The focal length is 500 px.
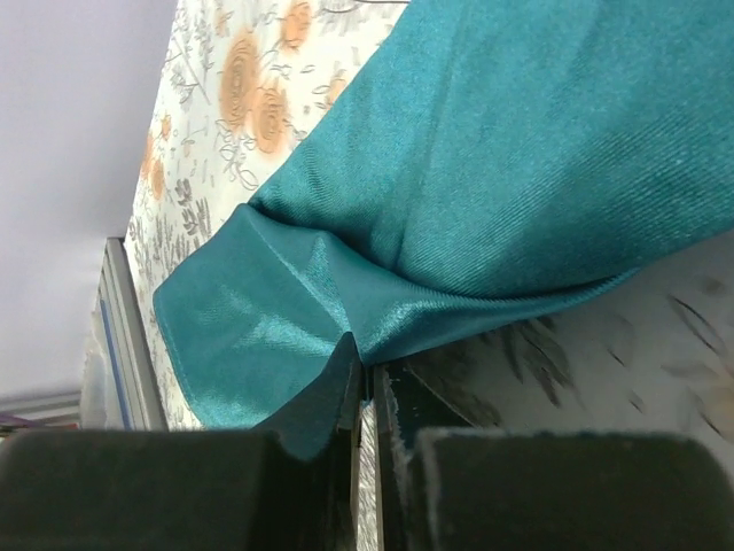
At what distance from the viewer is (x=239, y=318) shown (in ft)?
0.623

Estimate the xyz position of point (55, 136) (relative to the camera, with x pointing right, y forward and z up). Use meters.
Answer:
(-0.243, 0.387, 0.109)

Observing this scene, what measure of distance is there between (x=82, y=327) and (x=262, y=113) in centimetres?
46.3

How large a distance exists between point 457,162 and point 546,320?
0.043 meters

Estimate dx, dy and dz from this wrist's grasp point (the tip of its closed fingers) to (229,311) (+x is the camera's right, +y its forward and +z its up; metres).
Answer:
(-0.054, 0.045, 0.006)

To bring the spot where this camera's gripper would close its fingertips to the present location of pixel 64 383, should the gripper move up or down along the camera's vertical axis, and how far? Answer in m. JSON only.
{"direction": "down", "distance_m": 0.118}

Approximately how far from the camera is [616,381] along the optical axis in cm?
9.7

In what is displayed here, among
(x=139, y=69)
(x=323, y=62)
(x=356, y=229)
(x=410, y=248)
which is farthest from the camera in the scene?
(x=139, y=69)

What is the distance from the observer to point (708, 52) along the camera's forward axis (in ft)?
0.261

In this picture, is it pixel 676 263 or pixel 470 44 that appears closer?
pixel 676 263

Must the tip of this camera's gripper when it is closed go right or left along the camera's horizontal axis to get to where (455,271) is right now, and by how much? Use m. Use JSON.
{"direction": "right", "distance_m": 0.021}

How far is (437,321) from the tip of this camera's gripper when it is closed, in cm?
4.0

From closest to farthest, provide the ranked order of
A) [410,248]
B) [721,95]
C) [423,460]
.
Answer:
[423,460]
[721,95]
[410,248]

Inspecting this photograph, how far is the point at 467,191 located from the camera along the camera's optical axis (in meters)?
0.118

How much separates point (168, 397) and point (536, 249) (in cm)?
30.7

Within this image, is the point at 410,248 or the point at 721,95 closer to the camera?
the point at 721,95

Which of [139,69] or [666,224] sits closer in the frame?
[666,224]

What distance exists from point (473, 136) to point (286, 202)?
0.285 feet

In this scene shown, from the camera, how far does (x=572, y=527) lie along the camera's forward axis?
0.098 feet

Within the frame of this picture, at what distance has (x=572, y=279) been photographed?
0.332 feet

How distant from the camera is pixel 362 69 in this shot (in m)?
0.153

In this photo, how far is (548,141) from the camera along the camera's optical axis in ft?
0.332

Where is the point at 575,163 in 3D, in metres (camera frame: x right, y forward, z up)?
(0.041, 0.096, 0.022)

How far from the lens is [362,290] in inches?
5.10

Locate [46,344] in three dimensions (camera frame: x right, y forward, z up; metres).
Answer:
(-0.363, 0.559, -0.079)
